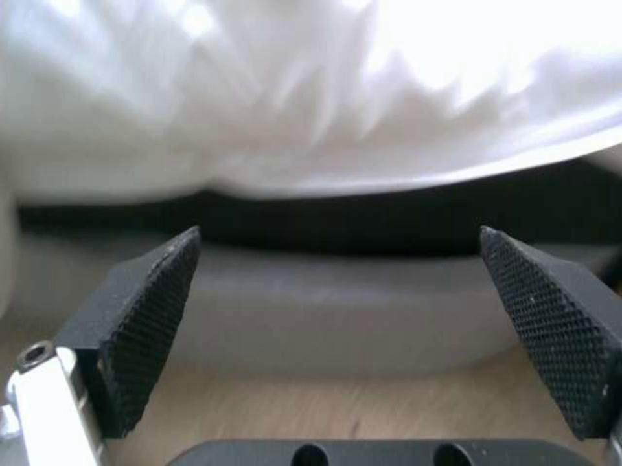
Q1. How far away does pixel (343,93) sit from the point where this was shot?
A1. 205mm

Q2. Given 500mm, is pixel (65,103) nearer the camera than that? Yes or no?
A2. yes

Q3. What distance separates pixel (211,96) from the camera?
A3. 217mm

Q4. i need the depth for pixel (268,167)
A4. 249mm

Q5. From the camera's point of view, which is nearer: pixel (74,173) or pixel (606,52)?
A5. pixel (606,52)

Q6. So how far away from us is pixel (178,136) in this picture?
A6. 237mm

